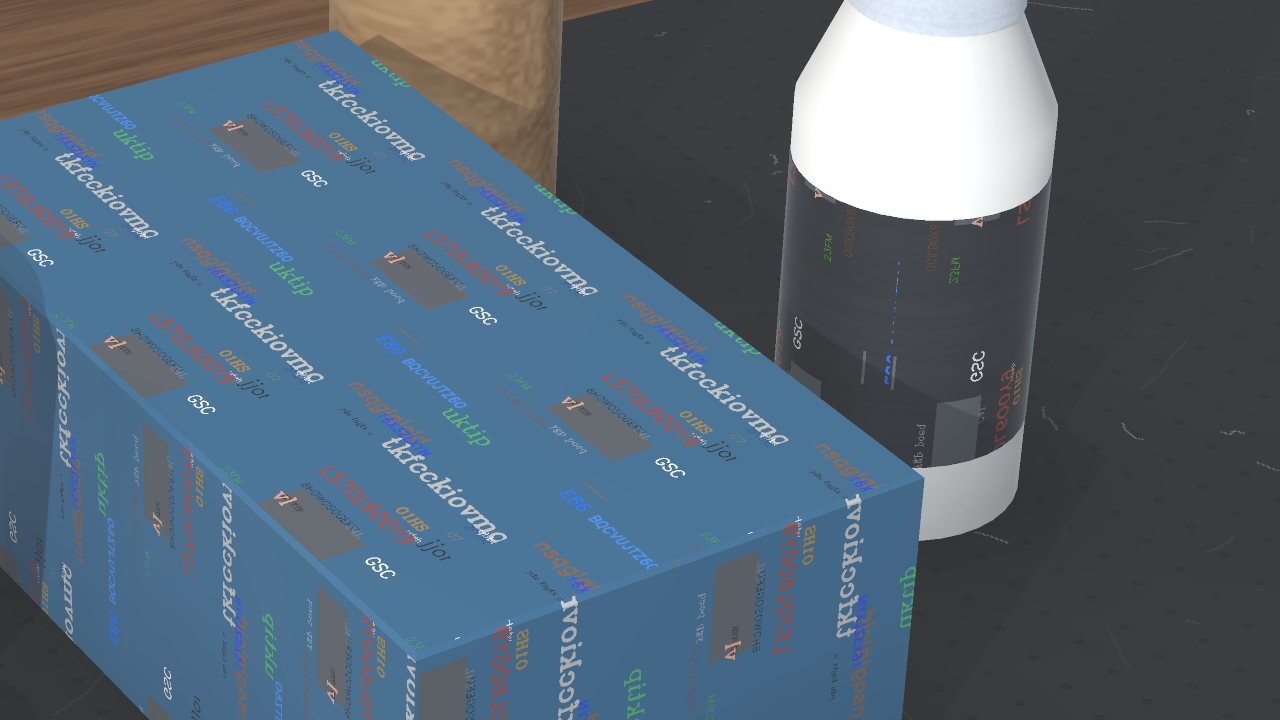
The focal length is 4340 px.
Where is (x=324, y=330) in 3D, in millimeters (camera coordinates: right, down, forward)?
(-49, -5, 677)

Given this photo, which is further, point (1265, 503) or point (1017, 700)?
point (1265, 503)

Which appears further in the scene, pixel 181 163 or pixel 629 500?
pixel 181 163

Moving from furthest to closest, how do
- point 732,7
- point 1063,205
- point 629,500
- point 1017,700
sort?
1. point 732,7
2. point 1063,205
3. point 1017,700
4. point 629,500

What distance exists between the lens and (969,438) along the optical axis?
0.734 meters

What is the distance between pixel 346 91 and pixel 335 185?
0.033m

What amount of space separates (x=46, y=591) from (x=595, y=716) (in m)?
0.119

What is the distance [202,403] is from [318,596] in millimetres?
47

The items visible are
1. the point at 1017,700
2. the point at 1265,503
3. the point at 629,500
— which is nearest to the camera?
the point at 629,500

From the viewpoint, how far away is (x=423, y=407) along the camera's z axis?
2.163 ft

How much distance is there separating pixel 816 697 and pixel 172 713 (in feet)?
0.335

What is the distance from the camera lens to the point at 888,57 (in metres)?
0.702

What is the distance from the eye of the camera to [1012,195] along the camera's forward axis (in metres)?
0.712

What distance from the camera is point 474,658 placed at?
611 millimetres

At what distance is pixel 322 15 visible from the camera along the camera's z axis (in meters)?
2.759

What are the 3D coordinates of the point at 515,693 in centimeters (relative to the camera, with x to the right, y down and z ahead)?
(-1.8, 4.8, 62.0)

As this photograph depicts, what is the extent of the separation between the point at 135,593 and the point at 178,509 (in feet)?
0.090

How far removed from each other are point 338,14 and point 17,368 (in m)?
0.128

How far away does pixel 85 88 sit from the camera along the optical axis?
8.733 ft

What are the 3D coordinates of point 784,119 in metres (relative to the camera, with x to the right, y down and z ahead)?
(0.029, -0.048, 0.869)

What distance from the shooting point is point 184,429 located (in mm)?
651

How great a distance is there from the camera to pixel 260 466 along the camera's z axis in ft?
2.111

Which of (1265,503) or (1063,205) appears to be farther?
(1063,205)
